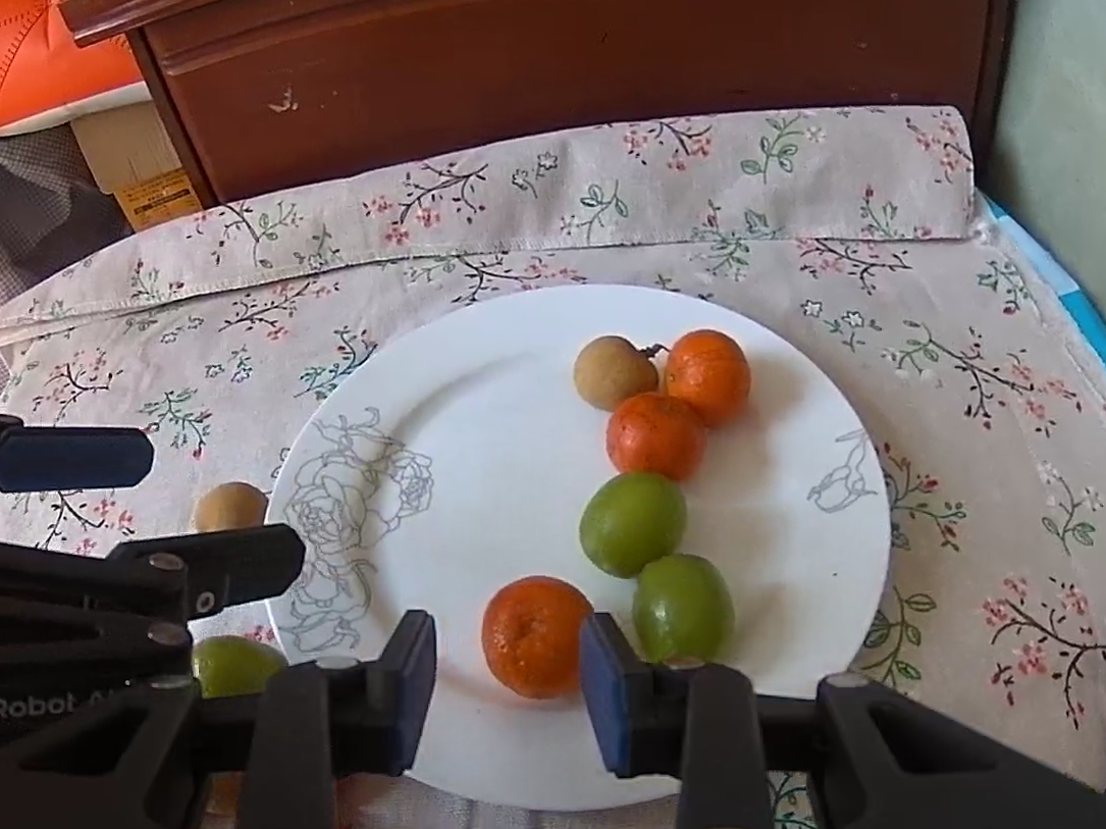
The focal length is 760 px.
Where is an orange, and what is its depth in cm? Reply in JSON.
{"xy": [532, 619], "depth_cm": 19.6}
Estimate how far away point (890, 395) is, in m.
0.267
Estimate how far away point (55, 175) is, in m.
0.488
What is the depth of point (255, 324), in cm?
36.1
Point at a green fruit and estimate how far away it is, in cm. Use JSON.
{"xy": [634, 518], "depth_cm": 21.6}
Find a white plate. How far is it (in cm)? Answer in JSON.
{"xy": [448, 471], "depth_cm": 26.9}
